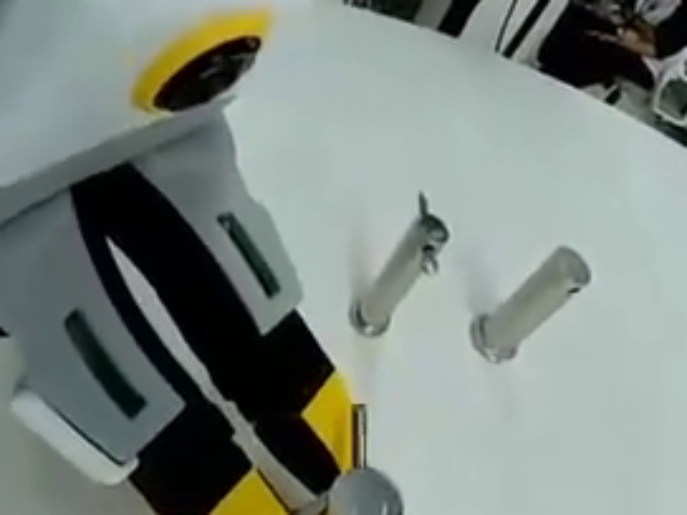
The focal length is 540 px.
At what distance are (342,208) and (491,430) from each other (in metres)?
0.13

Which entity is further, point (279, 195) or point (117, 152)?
point (279, 195)

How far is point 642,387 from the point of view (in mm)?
276

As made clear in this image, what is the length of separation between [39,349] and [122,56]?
6.1cm

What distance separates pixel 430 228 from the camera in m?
0.19

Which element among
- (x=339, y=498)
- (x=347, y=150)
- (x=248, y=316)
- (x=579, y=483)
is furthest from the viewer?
(x=347, y=150)

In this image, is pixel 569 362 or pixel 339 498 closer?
pixel 339 498

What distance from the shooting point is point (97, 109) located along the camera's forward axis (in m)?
0.08

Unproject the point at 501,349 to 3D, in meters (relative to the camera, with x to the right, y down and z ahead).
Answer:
(0.075, 0.042, 0.242)

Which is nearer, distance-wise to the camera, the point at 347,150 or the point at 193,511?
the point at 193,511

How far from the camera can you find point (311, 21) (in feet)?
1.34

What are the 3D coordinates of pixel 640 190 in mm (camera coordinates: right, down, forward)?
(275, -73, 446)

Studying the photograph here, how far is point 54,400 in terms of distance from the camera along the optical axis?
9.4cm

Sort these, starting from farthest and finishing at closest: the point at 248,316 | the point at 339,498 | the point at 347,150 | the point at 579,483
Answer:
the point at 347,150
the point at 579,483
the point at 248,316
the point at 339,498

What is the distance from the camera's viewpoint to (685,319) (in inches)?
13.56

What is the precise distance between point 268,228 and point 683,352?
315 millimetres

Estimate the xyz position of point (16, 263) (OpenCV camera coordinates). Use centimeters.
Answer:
(-6.6, -0.1, 9.4)

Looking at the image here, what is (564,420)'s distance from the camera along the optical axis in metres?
0.24

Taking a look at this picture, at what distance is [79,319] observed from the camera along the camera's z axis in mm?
103

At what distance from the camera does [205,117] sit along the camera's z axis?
0.437 ft

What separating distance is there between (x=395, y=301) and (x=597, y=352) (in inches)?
5.69

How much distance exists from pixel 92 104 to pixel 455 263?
228 millimetres

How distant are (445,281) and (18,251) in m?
0.21
